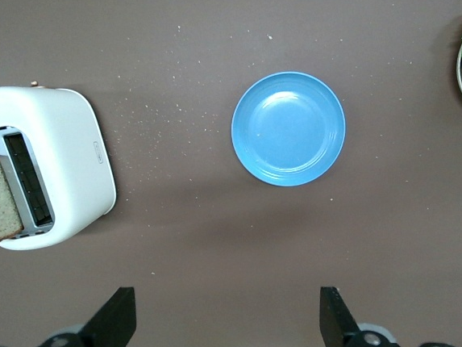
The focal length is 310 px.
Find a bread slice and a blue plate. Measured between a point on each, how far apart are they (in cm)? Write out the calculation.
Bread slice: pixel (5, 223), depth ≈ 40.2 cm
Blue plate: pixel (288, 123), depth ≈ 55.3 cm
Difference across the image ≈ 41.6 cm
Depth difference = 55.3 - 40.2 = 15.1 cm
Total distance = √(difference across the image² + depth difference²) = √(41.6² + 15.1²) = 44.3 cm
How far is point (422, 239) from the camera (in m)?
0.61
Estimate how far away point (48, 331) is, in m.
0.64
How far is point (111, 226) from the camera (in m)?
0.60
